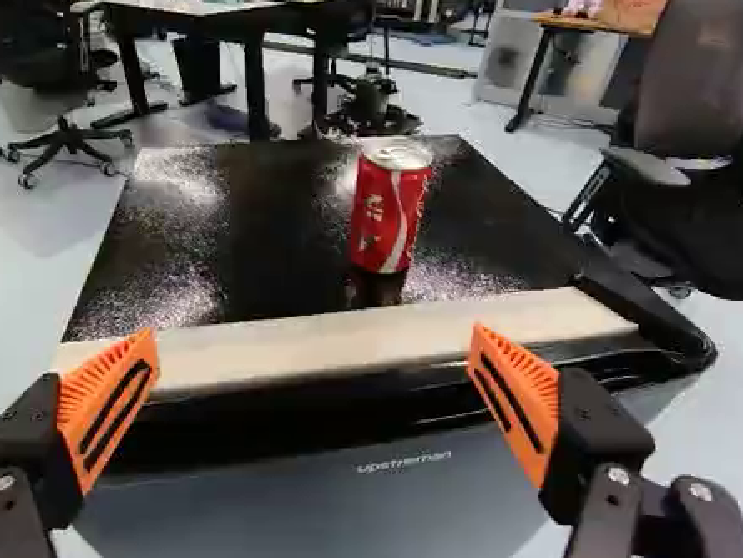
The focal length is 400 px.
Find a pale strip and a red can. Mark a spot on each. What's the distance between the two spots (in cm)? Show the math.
Pale strip: pixel (227, 355), depth ≈ 27.4 cm
Red can: pixel (391, 171), depth ≈ 28.5 cm
Gap in the image plane ≈ 17.2 cm
Depth gap = 28.5 - 27.4 = 1.1 cm
Distance = √(gap in the image plane² + depth gap²) = √(17.2² + 1.1²) = 17.2 cm
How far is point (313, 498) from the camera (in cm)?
29.1
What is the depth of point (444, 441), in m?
0.275
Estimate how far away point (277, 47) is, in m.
4.632
